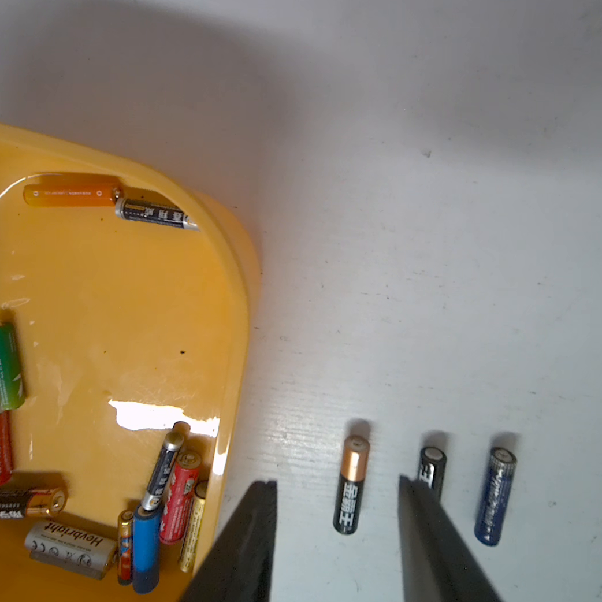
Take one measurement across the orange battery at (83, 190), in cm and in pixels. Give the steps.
True span ≈ 4.6 cm
Edges: (23, 190), (121, 190)
Span in pixels = 121 − 23 = 98 px
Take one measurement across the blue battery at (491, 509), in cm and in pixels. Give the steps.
True span ≈ 5.0 cm
Edges: (484, 543), (505, 449)
Span in pixels = √((505 − 484)² + (543 − 449)²) = 96 px
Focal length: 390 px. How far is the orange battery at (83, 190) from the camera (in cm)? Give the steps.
Distance = focal length × true span / span in pixels = 390 × 4.6 / 98 = 18.3 cm
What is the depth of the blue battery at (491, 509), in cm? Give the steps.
Distance = focal length × true span / span in pixels = 390 × 5.0 / 96 = 20.3 cm
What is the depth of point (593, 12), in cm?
16.6
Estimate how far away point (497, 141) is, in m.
0.177
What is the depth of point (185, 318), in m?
0.198
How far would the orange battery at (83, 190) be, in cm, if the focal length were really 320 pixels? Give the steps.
Distance = focal length × true span / span in pixels = 320 × 4.6 / 98 = 15.0 cm
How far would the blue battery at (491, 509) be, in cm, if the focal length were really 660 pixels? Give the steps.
Distance = focal length × true span / span in pixels = 660 × 5.0 / 96 = 34.4 cm
